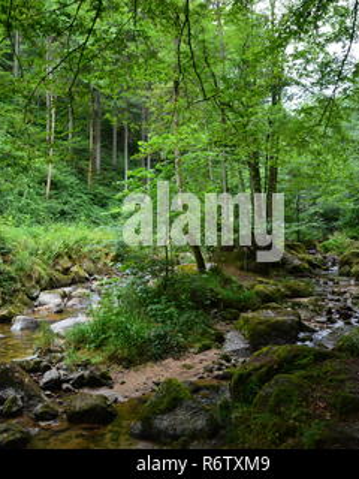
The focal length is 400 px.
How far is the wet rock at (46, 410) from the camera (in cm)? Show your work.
Endpoints: (33, 411), (58, 411)
True size ≈ 35.4 cm
Size in pixels = 58 - 33 = 25 px
Distance = focal length · true size / size in pixels = 400 · 35.4 / 25 = 566.4 cm
